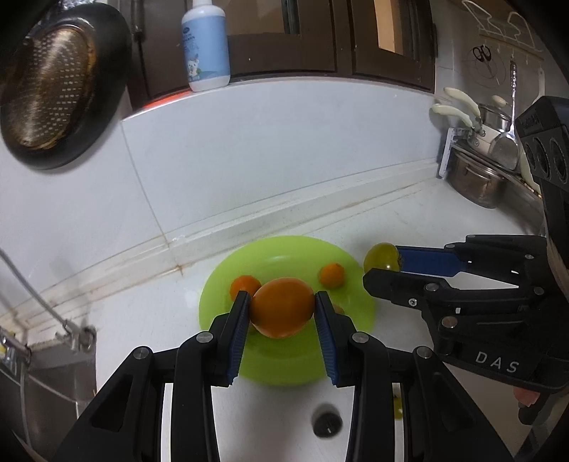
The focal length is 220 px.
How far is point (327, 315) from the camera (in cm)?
9.6
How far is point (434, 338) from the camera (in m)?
0.069
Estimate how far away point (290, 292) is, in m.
0.106
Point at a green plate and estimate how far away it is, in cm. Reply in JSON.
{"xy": [285, 249], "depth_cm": 32.2}
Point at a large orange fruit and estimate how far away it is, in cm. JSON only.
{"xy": [283, 307], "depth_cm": 10.1}
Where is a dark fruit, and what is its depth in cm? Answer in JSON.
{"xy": [327, 425], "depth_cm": 13.8}
